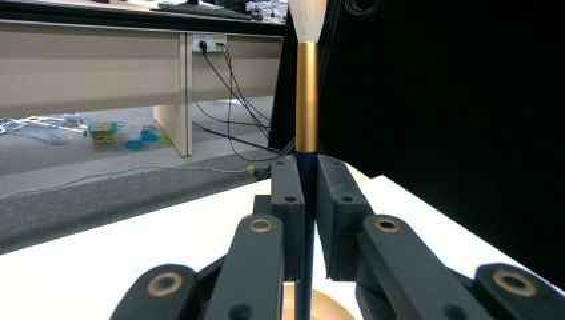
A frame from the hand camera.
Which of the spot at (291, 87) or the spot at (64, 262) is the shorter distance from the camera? spot at (64, 262)
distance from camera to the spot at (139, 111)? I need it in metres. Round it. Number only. 2.16
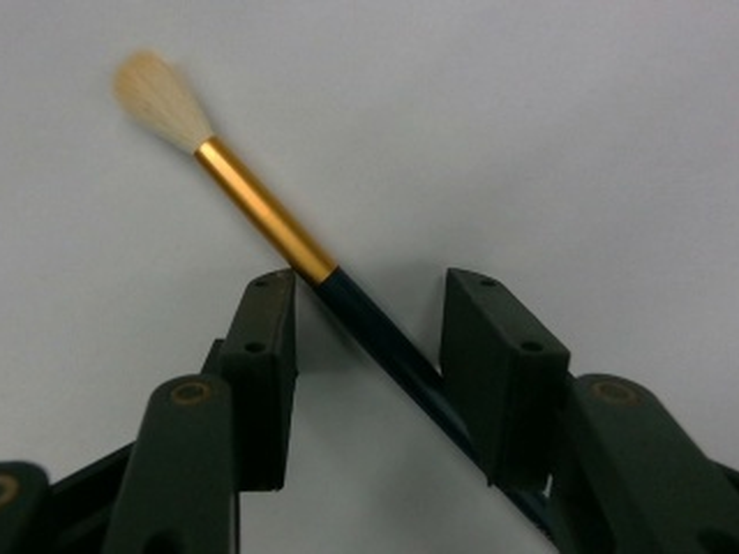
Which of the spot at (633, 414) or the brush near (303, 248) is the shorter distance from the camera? spot at (633, 414)
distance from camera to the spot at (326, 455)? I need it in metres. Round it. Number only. 0.12
